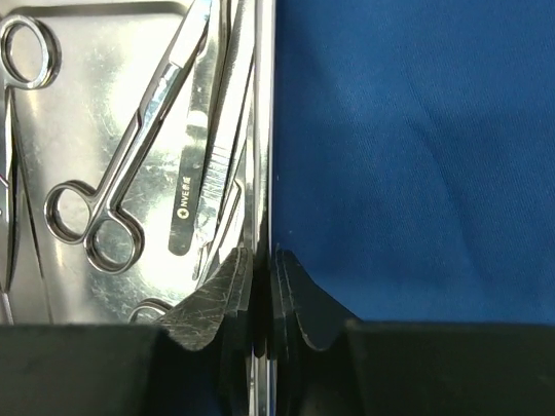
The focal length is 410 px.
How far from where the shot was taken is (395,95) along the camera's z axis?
0.133 meters

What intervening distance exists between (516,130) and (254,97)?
8.9cm

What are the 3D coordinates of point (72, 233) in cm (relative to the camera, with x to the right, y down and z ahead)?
(-10.0, 1.2, 19.2)

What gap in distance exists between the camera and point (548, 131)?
0.128 m

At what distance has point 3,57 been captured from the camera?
6.66 inches

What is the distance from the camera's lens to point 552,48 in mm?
120

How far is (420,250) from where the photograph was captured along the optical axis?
152mm

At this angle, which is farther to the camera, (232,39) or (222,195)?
(222,195)

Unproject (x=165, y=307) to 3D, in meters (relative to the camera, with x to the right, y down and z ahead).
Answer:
(-0.053, 0.048, 0.192)

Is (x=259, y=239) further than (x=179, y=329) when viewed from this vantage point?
Yes

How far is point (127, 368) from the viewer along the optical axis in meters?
0.030

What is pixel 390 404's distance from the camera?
1.14 inches

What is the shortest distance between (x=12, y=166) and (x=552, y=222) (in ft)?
0.743

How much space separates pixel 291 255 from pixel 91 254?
0.113m

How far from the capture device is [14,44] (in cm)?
16.8

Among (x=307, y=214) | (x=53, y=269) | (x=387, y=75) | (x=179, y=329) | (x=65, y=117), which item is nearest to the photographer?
(x=179, y=329)

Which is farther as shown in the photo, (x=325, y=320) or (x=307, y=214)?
(x=307, y=214)

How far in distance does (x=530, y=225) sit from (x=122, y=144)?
0.528 feet

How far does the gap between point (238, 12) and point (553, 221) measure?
0.433 feet

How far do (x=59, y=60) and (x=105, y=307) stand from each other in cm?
11.9

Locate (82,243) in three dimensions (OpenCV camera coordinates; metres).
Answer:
(-0.094, 0.017, 0.192)

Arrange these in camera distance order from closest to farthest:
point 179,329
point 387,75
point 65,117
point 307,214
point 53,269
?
1. point 179,329
2. point 387,75
3. point 307,214
4. point 65,117
5. point 53,269

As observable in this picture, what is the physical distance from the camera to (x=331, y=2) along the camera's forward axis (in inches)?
5.07
